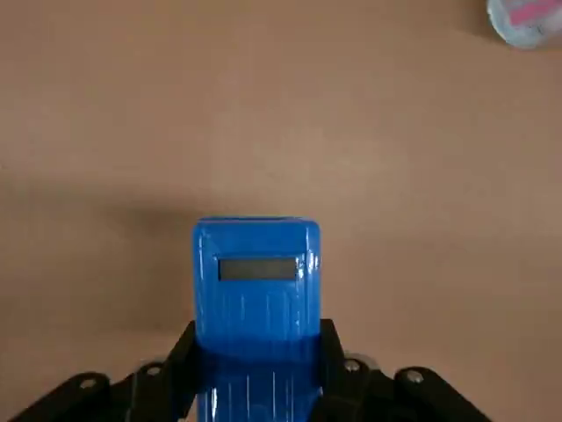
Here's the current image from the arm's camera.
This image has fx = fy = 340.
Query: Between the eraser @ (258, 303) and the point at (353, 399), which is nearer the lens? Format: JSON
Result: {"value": "point at (353, 399)"}
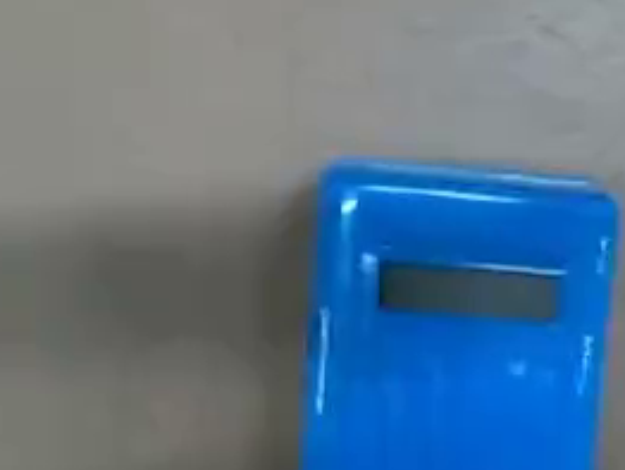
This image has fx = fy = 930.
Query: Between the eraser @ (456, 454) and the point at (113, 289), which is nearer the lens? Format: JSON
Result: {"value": "eraser @ (456, 454)"}
